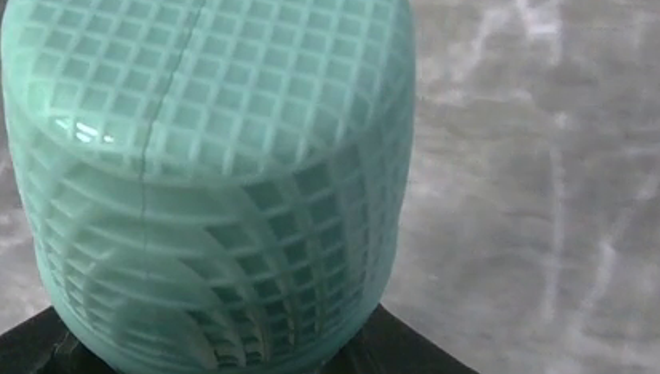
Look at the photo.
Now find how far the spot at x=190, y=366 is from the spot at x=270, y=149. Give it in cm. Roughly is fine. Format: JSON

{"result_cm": 3}

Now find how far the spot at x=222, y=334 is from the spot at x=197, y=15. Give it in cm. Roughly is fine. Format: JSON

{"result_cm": 3}

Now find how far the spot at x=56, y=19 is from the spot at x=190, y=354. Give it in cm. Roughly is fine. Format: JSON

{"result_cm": 4}

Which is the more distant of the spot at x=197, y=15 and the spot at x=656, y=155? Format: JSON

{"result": "spot at x=656, y=155"}

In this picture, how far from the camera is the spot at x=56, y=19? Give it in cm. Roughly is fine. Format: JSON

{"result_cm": 7}

